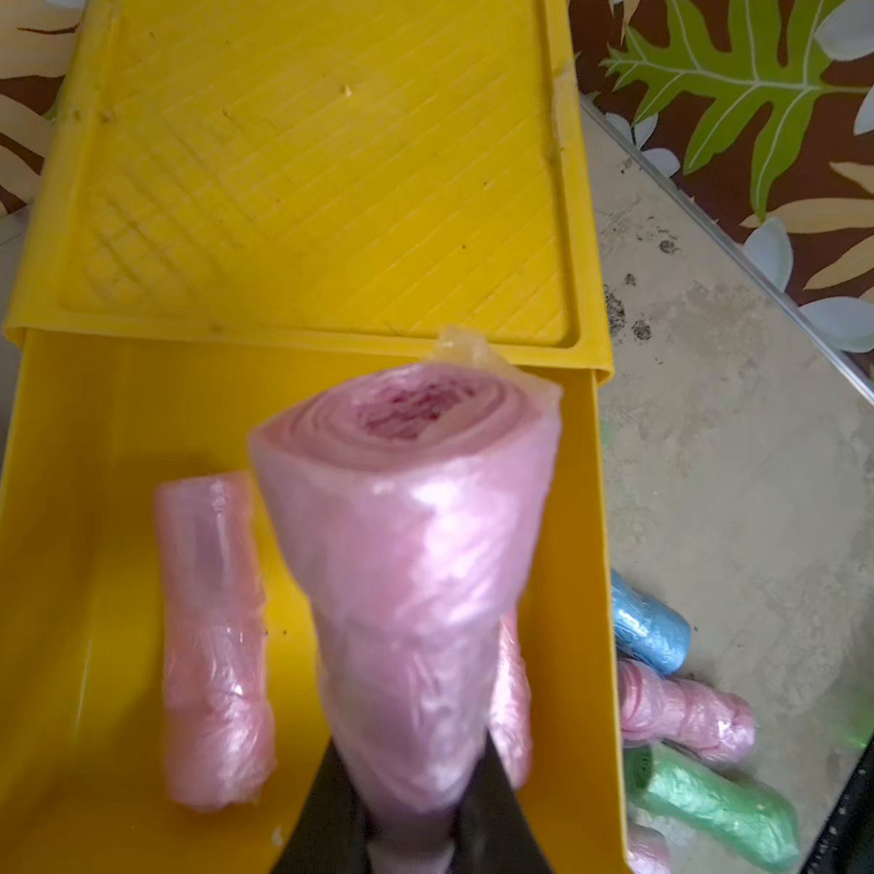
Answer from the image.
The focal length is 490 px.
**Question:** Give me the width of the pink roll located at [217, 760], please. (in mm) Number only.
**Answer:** 33

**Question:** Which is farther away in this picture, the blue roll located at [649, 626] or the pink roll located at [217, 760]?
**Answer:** blue roll

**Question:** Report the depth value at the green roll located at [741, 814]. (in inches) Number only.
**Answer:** 12.4

